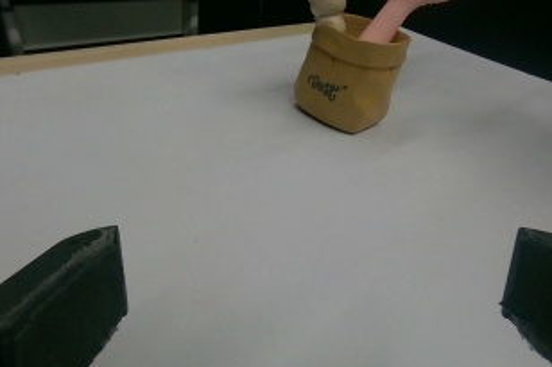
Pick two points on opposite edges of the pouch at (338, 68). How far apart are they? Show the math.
Physical span ~ 7.5 cm
Edges: (308, 57), (392, 88)
Span in the image = sqrt((392 - 308)**2 + (88 - 57)**2) = 90 px
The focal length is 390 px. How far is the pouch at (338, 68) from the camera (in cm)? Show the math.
Distance from the camera = focal length * physical span / span in the image = 390 * 7.5 / 90 = 32.5 cm
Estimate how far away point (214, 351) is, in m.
0.165
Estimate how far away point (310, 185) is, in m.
0.270
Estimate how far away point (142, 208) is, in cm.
22.5
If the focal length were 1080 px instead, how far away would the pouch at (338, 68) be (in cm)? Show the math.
Distance from the camera = focal length * physical span / span in the image = 1080 * 7.5 / 90 = 90.0 cm
